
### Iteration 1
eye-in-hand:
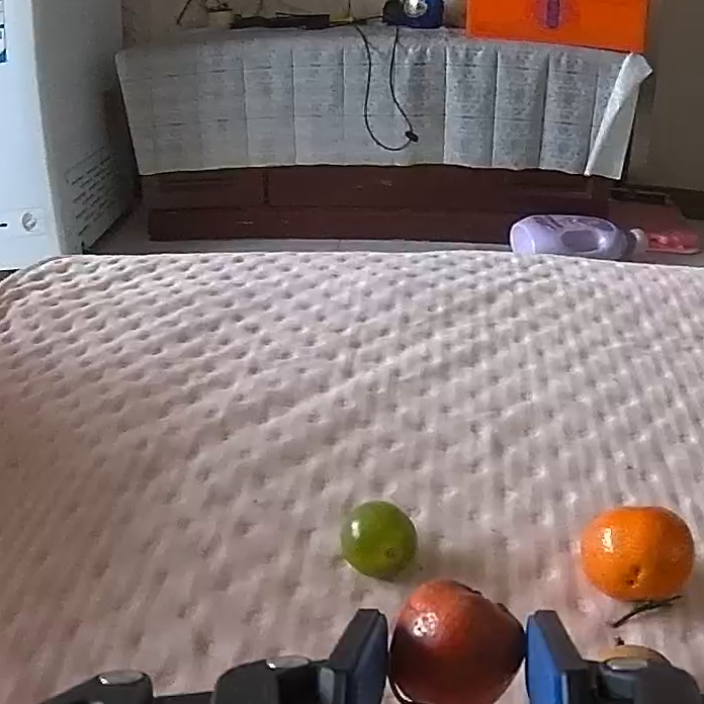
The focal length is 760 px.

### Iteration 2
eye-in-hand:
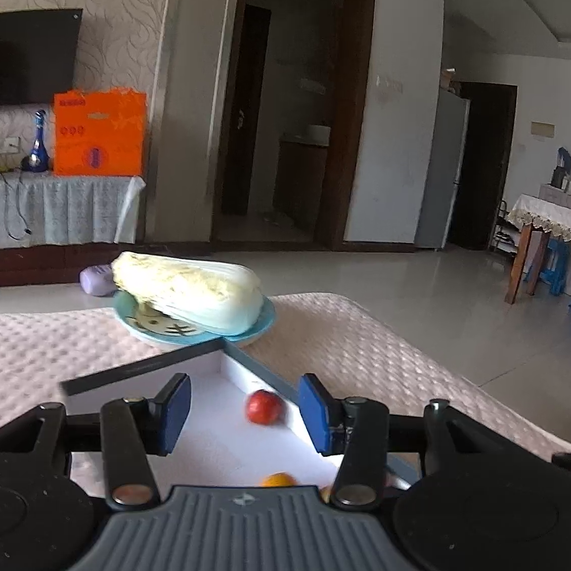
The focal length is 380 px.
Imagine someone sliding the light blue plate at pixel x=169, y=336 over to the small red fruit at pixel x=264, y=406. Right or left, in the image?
right
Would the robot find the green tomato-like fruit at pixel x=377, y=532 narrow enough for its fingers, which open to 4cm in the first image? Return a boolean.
true
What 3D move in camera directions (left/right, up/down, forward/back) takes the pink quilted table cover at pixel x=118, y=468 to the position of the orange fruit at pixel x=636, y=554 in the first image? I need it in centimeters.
21.0cm right, 2.7cm down, 6.5cm back
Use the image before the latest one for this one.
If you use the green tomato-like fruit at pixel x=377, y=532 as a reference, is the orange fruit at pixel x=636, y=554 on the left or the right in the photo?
right
